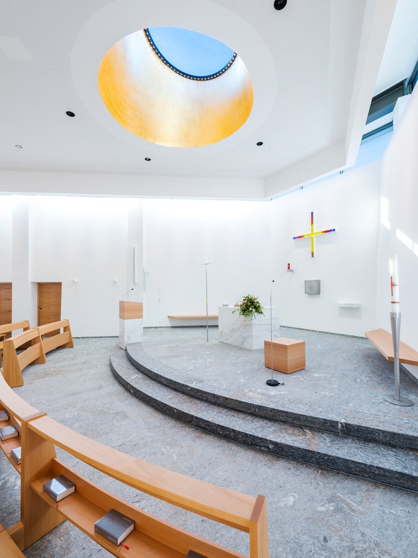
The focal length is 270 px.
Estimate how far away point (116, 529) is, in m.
1.09
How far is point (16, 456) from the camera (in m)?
1.62
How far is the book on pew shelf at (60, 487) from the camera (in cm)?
136.8
